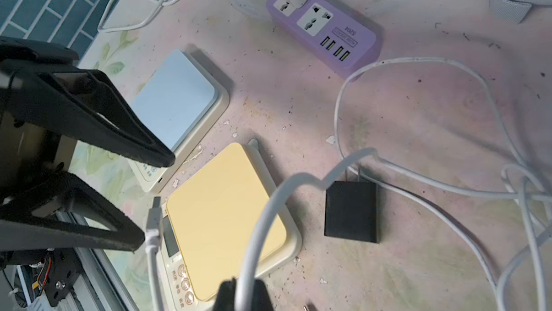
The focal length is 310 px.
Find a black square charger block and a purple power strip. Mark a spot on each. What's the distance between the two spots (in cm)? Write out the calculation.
Black square charger block: pixel (351, 197), depth ≈ 29.6 cm
Purple power strip: pixel (345, 44), depth ≈ 35.0 cm
Difference in the image plane ≈ 14.8 cm
Depth difference = 35.0 − 29.6 = 5.4 cm
Distance = √(difference in the image plane² + depth difference²) = √(14.8² + 5.4²) = 15.8 cm
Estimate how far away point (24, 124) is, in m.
0.15
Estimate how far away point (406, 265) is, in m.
0.28
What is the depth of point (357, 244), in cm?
30.4
